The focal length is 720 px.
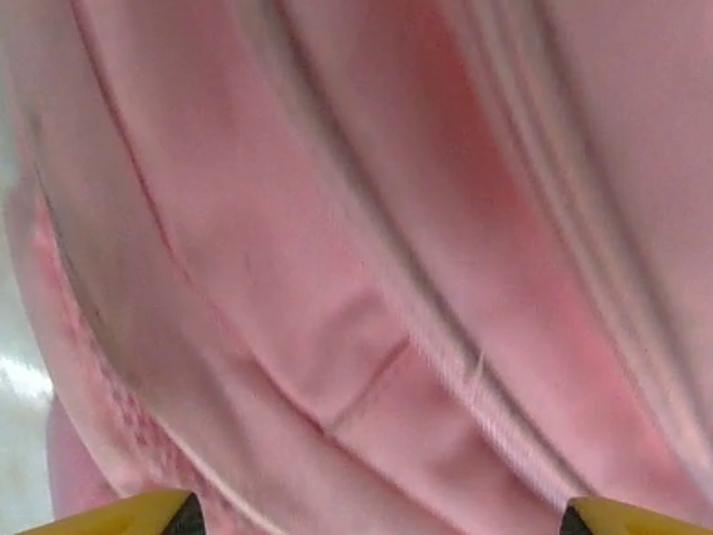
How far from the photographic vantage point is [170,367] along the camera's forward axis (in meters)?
0.13

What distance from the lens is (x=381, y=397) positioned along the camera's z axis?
0.13 metres

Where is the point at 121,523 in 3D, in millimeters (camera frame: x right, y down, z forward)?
(-27, 29, 82)

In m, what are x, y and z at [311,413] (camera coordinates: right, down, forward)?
(-0.008, 0.027, 0.134)

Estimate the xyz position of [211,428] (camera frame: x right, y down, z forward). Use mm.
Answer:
(-26, 29, 132)

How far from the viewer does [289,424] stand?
13.4 cm

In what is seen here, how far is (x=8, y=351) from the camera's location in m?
0.18

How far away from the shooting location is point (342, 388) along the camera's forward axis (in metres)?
0.13

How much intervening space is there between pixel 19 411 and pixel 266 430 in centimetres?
9.0

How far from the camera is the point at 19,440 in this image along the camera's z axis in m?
0.19

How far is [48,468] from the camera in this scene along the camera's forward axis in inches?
7.75

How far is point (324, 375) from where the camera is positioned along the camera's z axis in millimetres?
133

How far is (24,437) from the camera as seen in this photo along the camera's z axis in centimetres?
19.2

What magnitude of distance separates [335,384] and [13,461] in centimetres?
11.0
